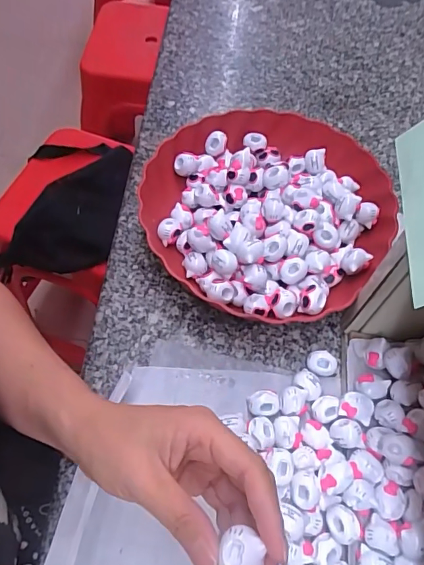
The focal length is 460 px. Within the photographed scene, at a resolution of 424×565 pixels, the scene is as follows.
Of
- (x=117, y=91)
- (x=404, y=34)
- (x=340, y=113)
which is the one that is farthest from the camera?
(x=117, y=91)

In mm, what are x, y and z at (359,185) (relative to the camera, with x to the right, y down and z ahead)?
(158, -104, 499)

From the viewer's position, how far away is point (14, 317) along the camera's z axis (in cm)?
34.4

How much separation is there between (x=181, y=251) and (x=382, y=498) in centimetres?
26.9

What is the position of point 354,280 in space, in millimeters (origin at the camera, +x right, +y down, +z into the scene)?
(138, -2, 446)

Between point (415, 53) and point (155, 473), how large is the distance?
75.8cm

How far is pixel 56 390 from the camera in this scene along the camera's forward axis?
273mm

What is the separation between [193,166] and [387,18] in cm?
54.7

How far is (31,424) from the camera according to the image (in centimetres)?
28.2

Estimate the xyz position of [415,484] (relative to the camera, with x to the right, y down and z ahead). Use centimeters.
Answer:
(14.6, 14.5, 32.9)

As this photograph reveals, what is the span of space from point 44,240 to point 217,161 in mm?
355

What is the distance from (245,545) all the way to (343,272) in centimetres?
29.5

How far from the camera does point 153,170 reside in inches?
18.40

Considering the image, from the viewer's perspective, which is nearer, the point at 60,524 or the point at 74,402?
the point at 74,402

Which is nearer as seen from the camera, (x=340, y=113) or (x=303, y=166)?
(x=303, y=166)

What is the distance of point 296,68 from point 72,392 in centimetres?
57.6

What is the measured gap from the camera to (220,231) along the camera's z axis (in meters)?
0.43

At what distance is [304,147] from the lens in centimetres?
51.8

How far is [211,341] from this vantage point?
418 mm

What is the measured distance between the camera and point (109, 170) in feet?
2.68

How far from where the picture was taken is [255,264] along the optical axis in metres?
0.41

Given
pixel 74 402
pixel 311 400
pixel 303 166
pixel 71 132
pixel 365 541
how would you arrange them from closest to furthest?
pixel 74 402 < pixel 365 541 < pixel 311 400 < pixel 303 166 < pixel 71 132

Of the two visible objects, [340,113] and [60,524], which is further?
[340,113]
